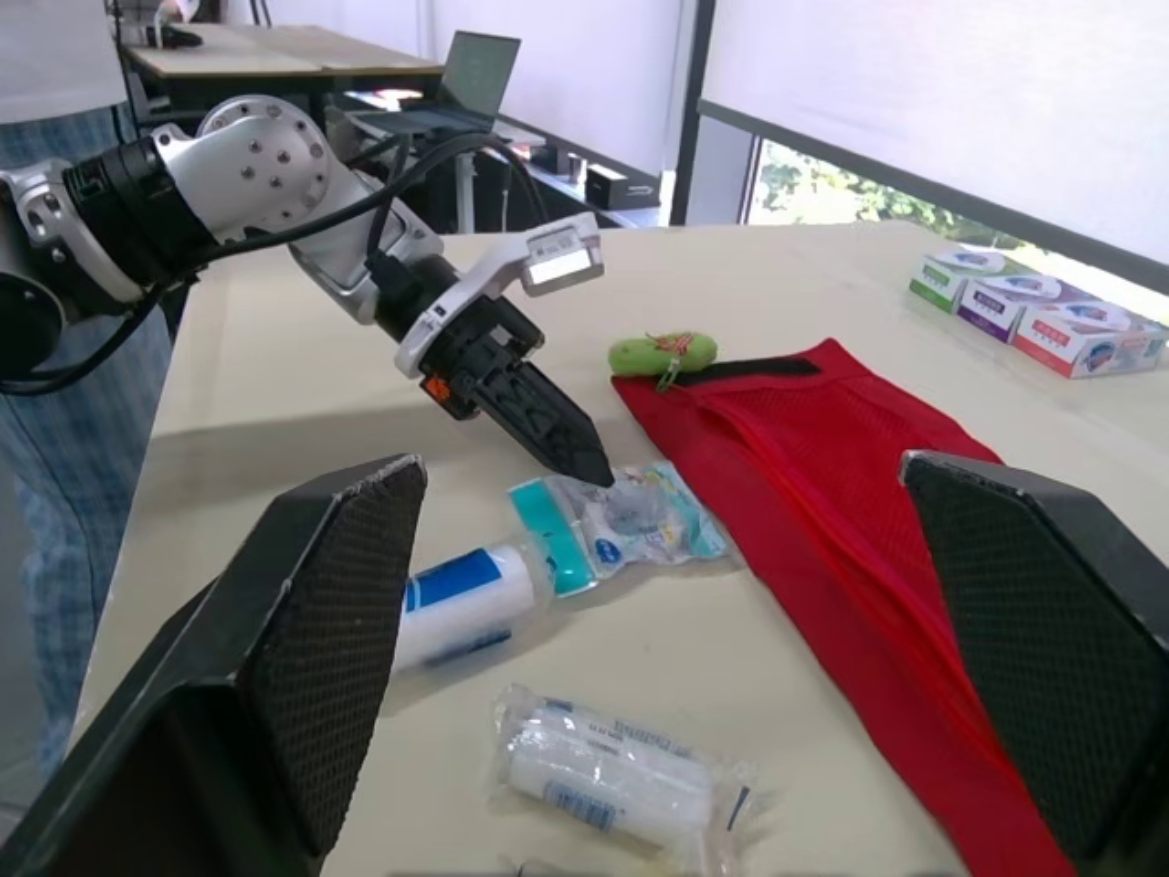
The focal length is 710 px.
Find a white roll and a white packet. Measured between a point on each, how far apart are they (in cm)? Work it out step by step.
White roll: pixel (464, 603), depth ≈ 28.1 cm
White packet: pixel (614, 775), depth ≈ 23.3 cm
Offset across the image ≈ 7.4 cm
Depth offset = 28.1 − 23.3 = 4.8 cm
Total distance = √(offset across the image² + depth offset²) = √(7.4² + 4.8²) = 8.8 cm
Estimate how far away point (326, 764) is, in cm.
6.9
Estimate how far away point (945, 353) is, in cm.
55.5
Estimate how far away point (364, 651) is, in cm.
7.7
